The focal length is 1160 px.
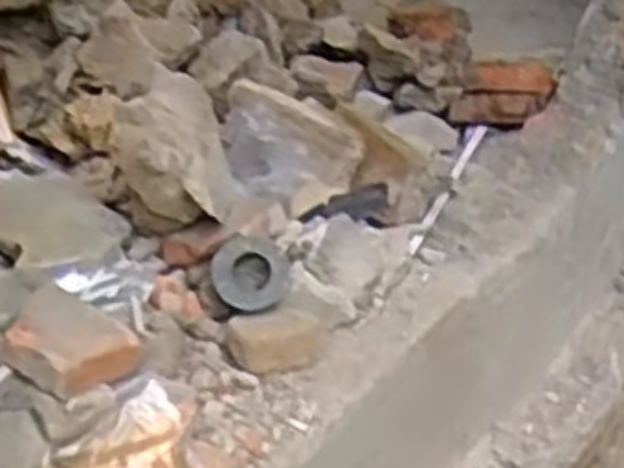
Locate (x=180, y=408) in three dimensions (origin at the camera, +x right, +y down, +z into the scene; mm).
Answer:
(-124, 166, 1130)

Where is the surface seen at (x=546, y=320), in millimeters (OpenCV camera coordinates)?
(334, 124, 1649)

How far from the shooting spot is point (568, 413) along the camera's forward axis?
1.615 metres

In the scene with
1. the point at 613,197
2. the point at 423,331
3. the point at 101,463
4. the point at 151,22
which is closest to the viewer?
the point at 101,463

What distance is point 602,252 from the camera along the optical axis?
1.797 m

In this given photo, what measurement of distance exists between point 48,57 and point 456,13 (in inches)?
37.53

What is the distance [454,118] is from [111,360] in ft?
2.793

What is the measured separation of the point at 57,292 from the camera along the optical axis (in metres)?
1.206

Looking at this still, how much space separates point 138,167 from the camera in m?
1.312

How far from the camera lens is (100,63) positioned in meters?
1.553

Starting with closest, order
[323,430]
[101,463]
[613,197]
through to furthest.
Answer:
1. [101,463]
2. [323,430]
3. [613,197]

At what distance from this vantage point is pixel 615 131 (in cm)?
175.8

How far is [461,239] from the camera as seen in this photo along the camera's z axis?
59.97 inches

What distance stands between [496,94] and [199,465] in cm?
91.9

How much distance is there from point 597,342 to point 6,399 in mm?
948

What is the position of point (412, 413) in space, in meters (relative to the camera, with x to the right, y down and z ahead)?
(0.119, 0.214, 1.388)

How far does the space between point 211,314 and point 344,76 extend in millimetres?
564

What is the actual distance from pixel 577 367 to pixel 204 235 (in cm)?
65.5

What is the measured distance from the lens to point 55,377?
1100 millimetres

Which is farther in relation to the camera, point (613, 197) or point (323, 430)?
point (613, 197)

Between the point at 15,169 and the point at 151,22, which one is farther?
the point at 151,22

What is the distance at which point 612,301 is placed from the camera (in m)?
1.800

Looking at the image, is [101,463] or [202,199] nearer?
[101,463]
